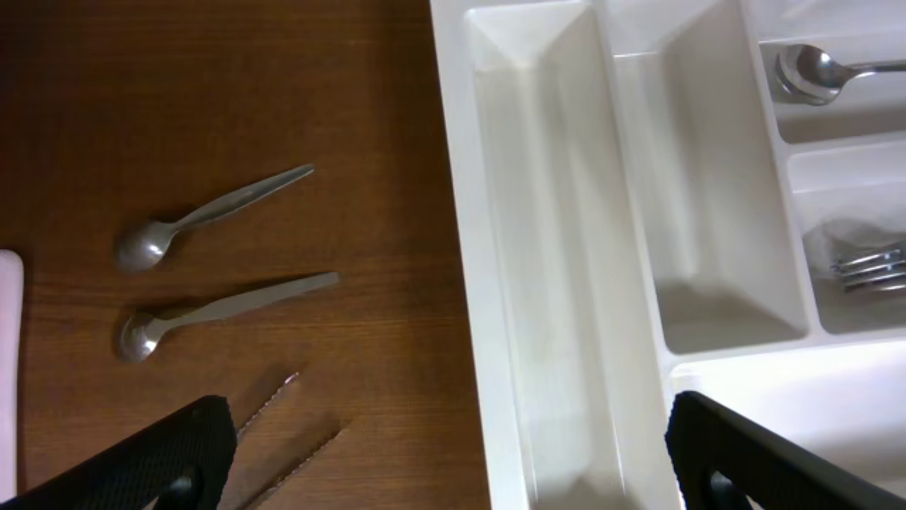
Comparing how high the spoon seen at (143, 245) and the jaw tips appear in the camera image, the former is higher.
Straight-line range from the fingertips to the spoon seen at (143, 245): 25.5 centimetres.
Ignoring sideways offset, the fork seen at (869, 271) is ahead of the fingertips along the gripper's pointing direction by 17.9 centimetres.
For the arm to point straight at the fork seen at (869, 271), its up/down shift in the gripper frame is 6.0 centimetres down.
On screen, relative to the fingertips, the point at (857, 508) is lower.
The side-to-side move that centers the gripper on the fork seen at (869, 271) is 25.7 centimetres right.
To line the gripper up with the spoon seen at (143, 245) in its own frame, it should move 18.3 centimetres left and 4.1 centimetres down.
